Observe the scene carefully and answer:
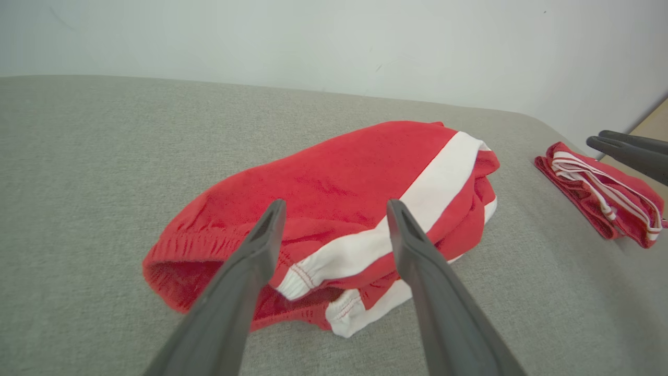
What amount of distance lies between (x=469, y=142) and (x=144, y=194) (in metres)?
0.283

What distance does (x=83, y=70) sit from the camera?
418 millimetres

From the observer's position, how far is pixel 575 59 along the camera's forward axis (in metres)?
0.691

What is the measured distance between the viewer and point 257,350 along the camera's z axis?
0.146m

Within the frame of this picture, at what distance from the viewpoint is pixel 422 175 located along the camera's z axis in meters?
0.216

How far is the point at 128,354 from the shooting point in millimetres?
131

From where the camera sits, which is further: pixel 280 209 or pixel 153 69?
pixel 153 69

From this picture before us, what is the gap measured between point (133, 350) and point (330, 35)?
1.733 feet

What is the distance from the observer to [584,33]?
634 mm

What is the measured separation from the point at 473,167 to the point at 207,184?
0.761 ft

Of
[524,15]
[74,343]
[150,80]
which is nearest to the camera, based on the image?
[74,343]

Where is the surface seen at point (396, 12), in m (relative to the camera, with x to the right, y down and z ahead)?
(0.123, -0.332, 0.491)

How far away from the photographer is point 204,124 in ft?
0.868

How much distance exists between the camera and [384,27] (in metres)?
0.506

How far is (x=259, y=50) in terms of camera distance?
475 mm

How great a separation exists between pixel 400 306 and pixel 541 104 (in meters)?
0.922

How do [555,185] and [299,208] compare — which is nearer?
[299,208]

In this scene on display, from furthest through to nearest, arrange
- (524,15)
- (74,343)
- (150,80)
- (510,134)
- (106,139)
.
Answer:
(524,15)
(510,134)
(150,80)
(106,139)
(74,343)

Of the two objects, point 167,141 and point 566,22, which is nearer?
point 167,141

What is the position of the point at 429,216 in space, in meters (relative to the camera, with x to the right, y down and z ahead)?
(0.073, 0.027, 0.195)

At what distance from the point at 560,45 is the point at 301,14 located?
0.687m

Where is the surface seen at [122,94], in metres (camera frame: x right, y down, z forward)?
(-0.241, -0.100, 0.282)

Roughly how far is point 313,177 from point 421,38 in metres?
0.512
